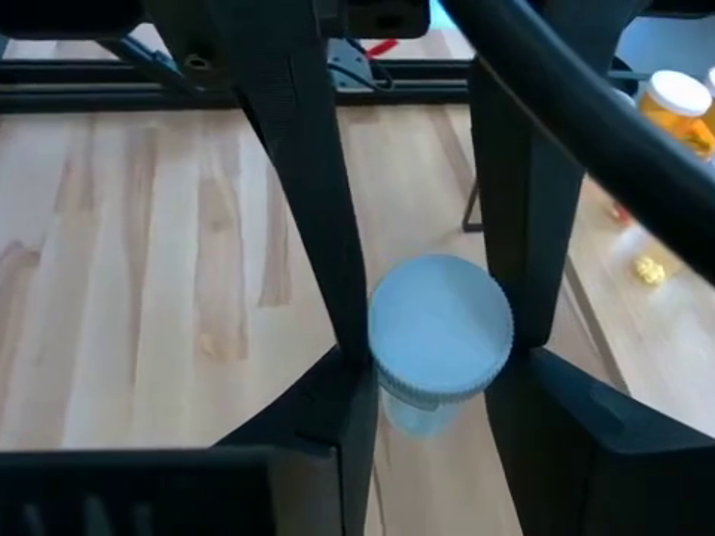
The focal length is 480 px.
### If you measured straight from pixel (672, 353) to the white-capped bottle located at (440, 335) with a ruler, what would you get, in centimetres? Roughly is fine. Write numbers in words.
Twenty-six centimetres

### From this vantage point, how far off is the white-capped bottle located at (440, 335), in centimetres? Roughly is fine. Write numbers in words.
Eight centimetres

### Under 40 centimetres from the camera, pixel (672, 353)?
Yes

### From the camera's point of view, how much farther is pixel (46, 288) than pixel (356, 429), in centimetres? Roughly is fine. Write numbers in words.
Thirty-seven centimetres

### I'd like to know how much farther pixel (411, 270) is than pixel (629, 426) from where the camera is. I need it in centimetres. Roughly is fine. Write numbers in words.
Three centimetres

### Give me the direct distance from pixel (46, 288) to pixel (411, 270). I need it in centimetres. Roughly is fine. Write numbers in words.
Forty-five centimetres

